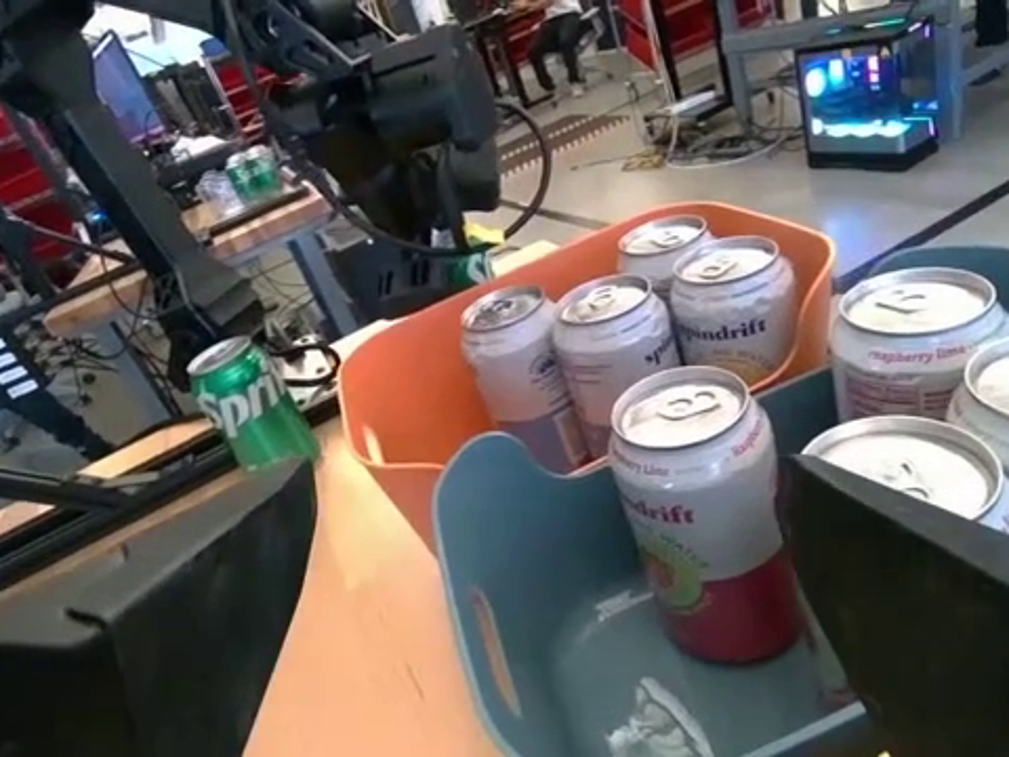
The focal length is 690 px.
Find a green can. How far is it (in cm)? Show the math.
Position in the image: (238, 387)
Endpoints: (217, 428), (284, 389)
Size in the image = √((284 − 217)² + (428 − 389)²) = 78 px
Actual size ≈ 6.0 cm
Distance from the camera = focal length × actual size ÷ size in the image = 690 × 6.0 ÷ 78 = 53.1 cm
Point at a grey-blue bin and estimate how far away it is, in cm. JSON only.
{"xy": [543, 577], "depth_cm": 32.6}
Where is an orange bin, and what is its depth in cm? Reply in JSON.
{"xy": [413, 408], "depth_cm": 46.8}
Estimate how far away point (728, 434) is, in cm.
25.0
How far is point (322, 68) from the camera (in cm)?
41.9
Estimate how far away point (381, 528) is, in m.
0.492
